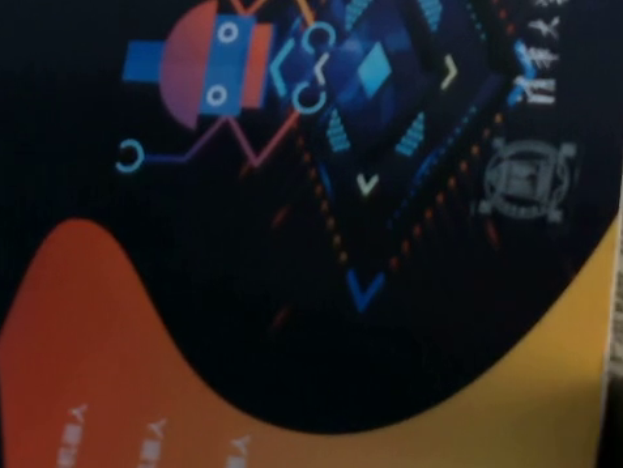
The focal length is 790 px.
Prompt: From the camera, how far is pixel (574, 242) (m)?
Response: It's roughly 0.118 meters from the lens.

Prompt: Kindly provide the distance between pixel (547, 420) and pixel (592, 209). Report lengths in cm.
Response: I'd say 3.2 centimeters.

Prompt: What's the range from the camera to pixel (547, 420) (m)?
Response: That's 0.116 meters.

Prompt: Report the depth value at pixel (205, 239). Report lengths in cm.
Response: Around 13.6 centimeters.

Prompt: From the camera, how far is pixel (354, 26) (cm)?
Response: 13.4 centimeters.

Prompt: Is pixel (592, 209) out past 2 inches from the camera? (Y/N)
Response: Y

